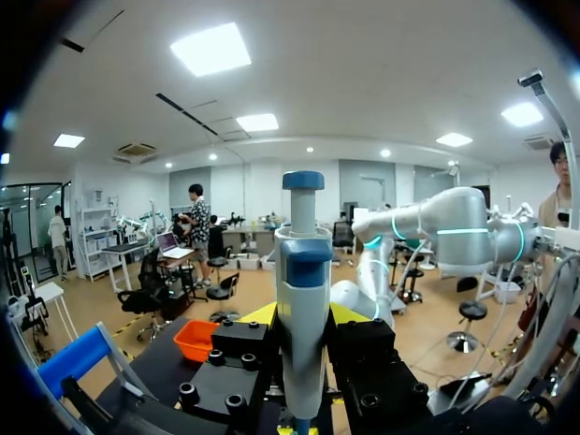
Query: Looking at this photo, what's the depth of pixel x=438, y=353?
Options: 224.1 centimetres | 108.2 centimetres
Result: 108.2 centimetres
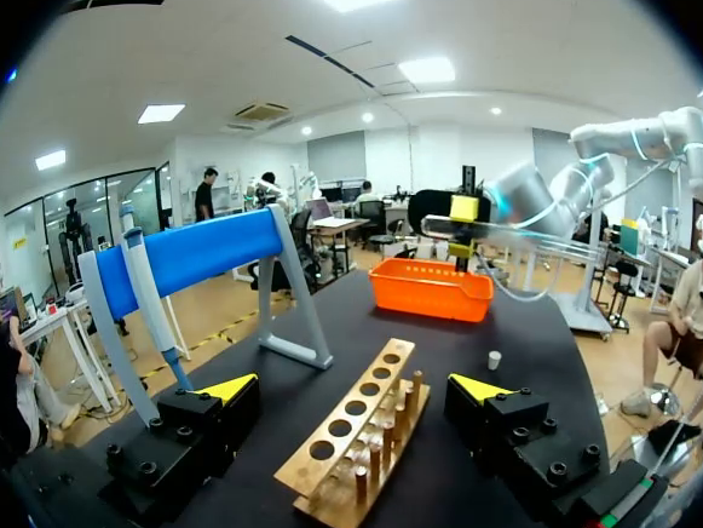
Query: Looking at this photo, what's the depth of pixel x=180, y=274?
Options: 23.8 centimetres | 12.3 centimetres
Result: 23.8 centimetres
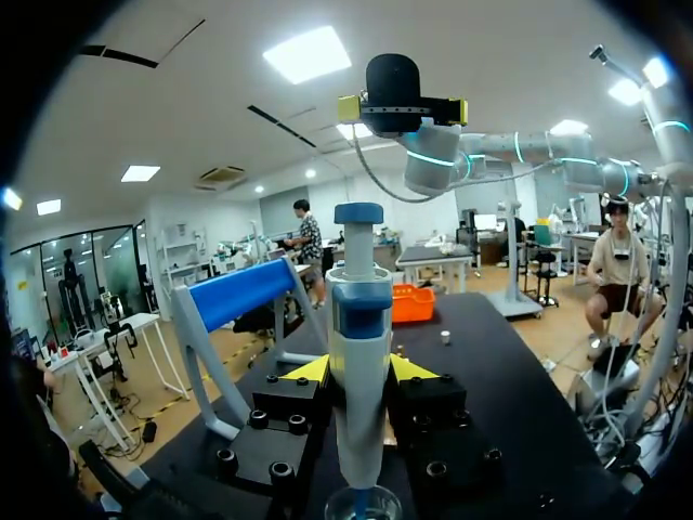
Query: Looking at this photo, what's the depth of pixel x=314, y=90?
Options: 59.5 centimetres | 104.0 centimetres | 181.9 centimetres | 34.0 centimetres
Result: 181.9 centimetres
